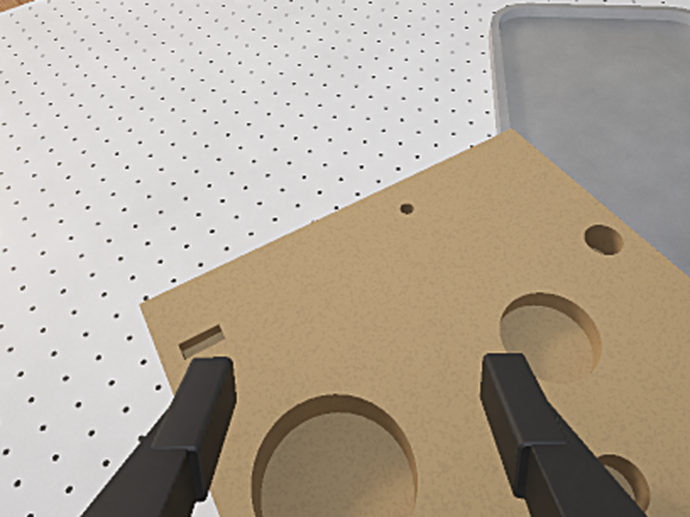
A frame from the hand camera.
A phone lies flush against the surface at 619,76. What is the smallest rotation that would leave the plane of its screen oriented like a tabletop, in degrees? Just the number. 0
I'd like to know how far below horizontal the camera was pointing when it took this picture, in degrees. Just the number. 55
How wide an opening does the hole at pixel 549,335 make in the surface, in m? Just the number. 0.03
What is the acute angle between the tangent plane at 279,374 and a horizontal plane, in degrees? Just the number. 0
